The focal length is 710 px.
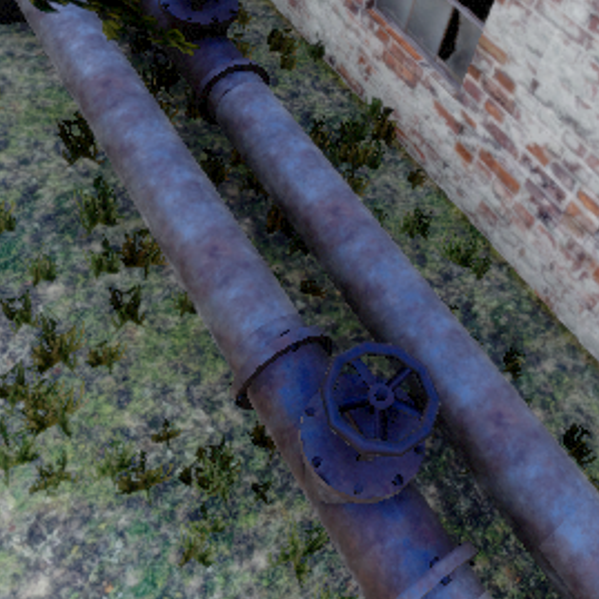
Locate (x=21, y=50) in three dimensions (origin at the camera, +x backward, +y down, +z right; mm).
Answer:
(-8120, -2836, -3079)

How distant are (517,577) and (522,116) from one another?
379 cm

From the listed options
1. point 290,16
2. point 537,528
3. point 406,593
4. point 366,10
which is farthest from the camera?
point 290,16

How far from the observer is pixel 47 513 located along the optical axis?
217 inches

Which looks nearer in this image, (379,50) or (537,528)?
(537,528)

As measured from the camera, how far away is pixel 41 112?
762cm

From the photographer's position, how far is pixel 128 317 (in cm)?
637

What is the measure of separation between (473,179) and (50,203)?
13.5 feet

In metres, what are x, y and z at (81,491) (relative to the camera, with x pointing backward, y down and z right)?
(-5.62, 1.22, -1.44)

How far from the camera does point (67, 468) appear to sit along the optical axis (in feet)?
18.7

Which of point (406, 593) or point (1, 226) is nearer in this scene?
point (406, 593)

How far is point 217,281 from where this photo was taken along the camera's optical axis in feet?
17.1

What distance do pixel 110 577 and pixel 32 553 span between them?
52 cm

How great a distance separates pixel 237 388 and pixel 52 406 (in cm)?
149

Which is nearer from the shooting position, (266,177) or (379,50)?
(266,177)

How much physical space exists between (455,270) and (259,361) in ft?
9.98

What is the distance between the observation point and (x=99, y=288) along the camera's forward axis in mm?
6536

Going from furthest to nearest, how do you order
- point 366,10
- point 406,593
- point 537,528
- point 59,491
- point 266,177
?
1. point 366,10
2. point 266,177
3. point 59,491
4. point 537,528
5. point 406,593

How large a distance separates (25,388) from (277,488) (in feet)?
6.39

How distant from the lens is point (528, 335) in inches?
270

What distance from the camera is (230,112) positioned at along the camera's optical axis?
634 cm

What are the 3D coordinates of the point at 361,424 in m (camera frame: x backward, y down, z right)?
(-4.14, 0.64, 0.37)

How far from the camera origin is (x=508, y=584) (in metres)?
5.59
